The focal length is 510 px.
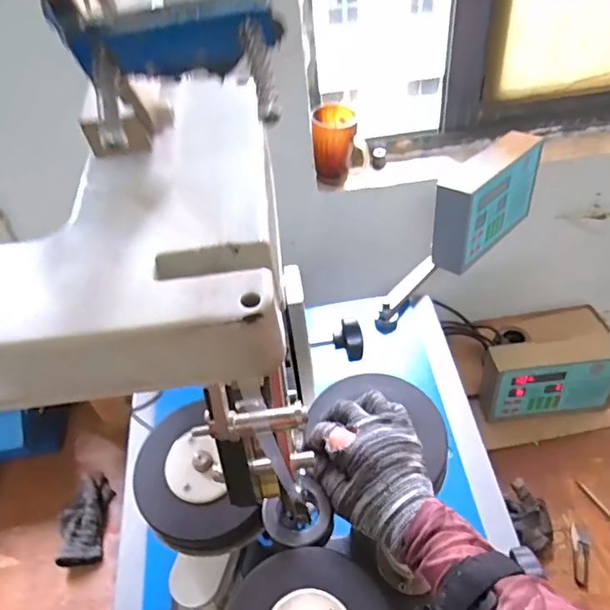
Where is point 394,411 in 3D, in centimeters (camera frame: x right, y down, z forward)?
(7.9, 9.4, 45.0)

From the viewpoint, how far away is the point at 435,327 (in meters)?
0.81

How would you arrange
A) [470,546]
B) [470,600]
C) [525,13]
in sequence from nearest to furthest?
[470,600]
[470,546]
[525,13]

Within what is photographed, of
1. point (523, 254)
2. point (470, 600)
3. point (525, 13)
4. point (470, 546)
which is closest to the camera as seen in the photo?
point (470, 600)

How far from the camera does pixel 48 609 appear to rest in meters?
0.79

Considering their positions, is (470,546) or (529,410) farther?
(529,410)

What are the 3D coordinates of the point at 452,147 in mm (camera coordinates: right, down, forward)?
(277, -297, 955)

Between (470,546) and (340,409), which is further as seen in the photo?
(340,409)

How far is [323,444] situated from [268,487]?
5.8 cm

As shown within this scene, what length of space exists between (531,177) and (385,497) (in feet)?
2.18

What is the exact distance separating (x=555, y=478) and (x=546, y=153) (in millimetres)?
575

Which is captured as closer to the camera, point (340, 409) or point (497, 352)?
point (340, 409)

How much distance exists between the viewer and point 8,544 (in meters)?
0.87

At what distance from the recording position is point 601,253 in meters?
1.11

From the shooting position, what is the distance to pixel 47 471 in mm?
968

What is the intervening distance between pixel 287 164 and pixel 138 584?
2.080 ft

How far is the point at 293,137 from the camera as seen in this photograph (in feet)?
2.64

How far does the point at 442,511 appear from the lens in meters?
0.38

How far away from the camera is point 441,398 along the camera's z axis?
738mm

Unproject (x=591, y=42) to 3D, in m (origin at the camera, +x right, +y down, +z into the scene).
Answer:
(0.488, -0.447, 0.865)

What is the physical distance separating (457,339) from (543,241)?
26.2cm

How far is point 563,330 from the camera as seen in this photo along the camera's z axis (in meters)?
1.04

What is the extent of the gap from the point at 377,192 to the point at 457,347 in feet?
1.23
